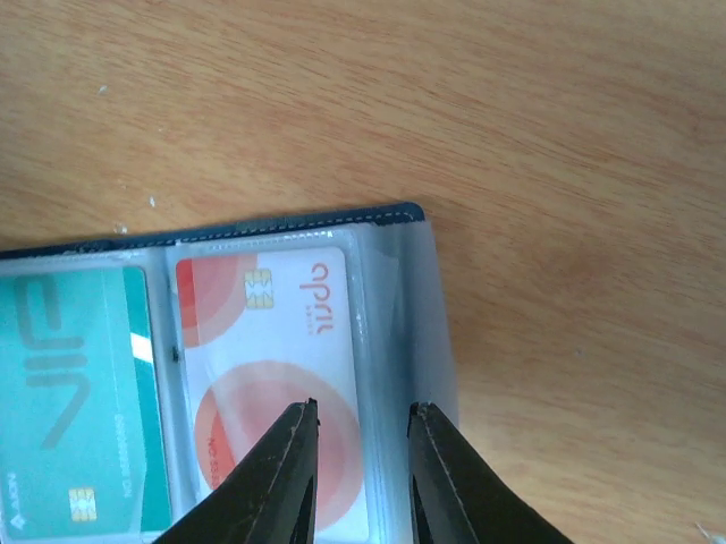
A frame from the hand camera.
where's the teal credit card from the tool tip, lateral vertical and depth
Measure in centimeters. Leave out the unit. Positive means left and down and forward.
[+8.8, +3.8, +2.9]
